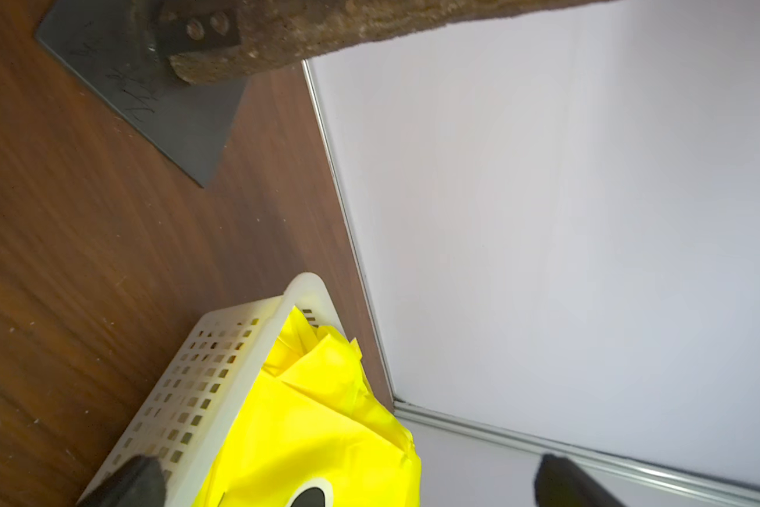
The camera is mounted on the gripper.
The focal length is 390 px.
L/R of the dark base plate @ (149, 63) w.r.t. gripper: left
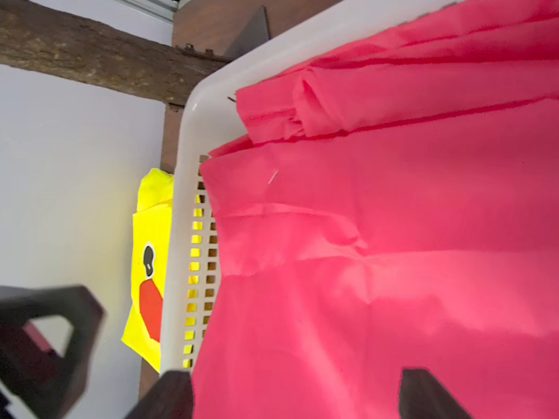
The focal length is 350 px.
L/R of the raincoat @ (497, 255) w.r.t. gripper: right
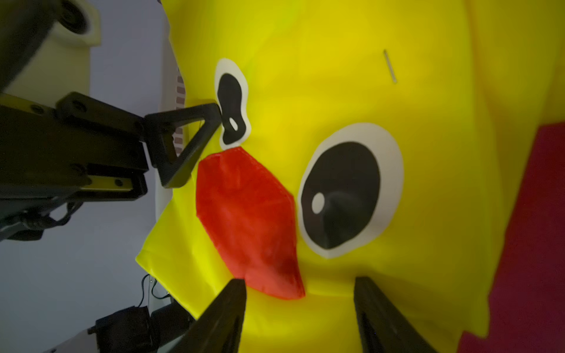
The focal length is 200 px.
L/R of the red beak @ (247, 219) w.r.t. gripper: left
